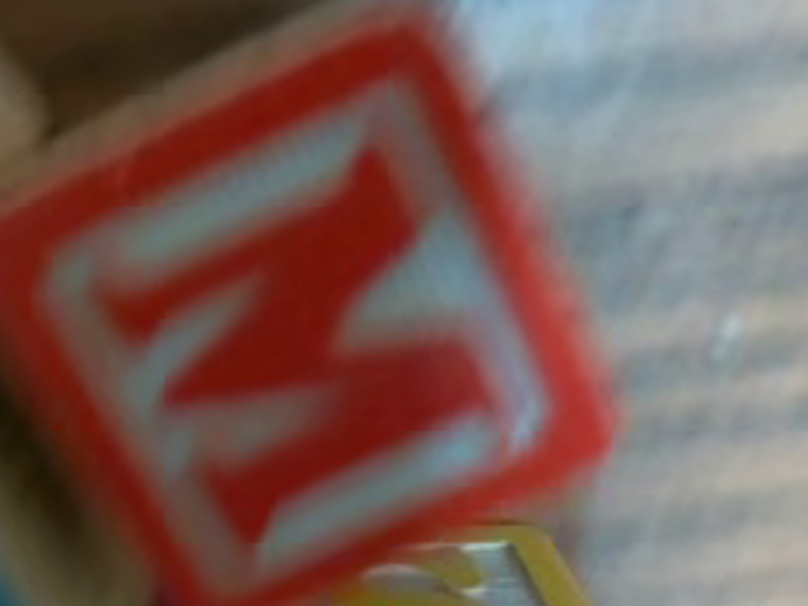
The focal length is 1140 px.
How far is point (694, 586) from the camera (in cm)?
10.9
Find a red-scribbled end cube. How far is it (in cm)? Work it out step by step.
Pixel: (260, 285)
Edge pixels: (58, 438), (527, 203)
Apparent size = √((527 - 58)² + (438 - 203)²) = 525 px
Real size ≈ 3.0 cm
Depth = focal length · real size / apparent size = 1140 · 3.0 / 525 = 6.5 cm
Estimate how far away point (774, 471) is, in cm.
10.6
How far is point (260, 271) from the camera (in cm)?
6.4
